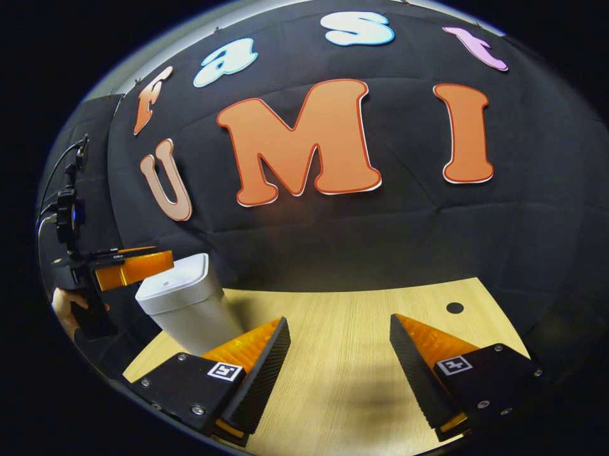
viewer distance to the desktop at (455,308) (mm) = 478
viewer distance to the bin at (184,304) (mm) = 385
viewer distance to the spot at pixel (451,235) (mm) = 501
